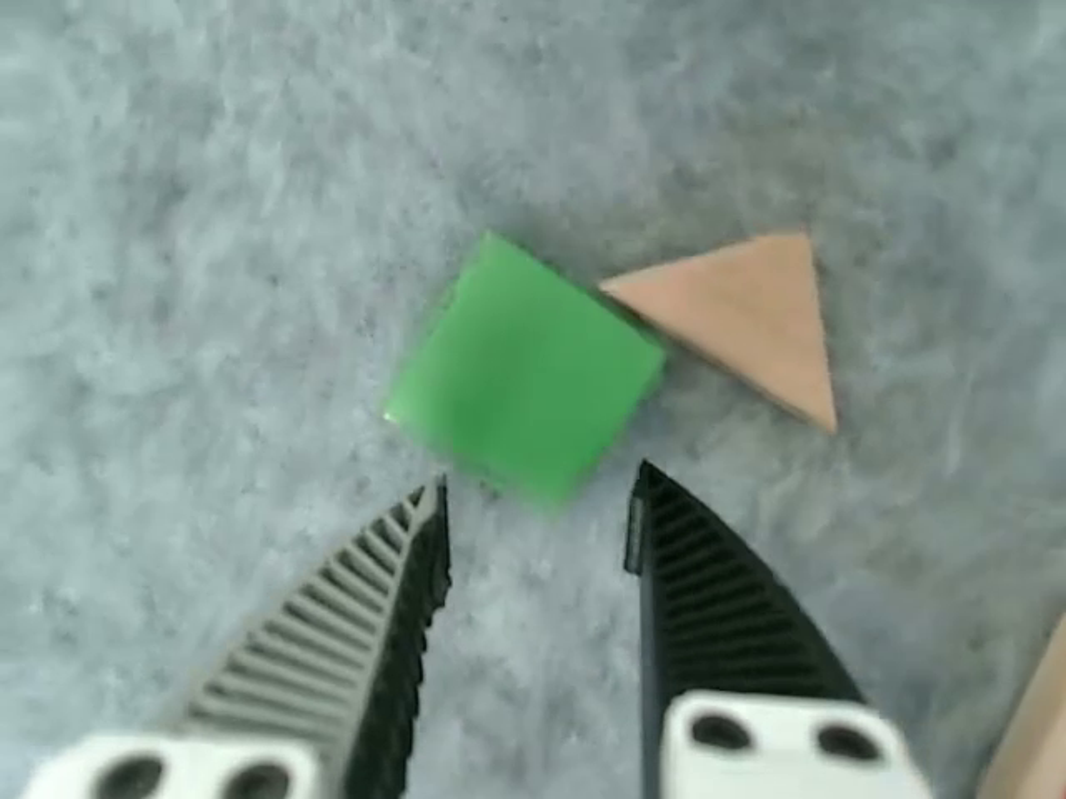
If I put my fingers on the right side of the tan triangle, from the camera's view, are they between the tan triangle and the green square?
no
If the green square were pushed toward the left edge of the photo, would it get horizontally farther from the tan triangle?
yes
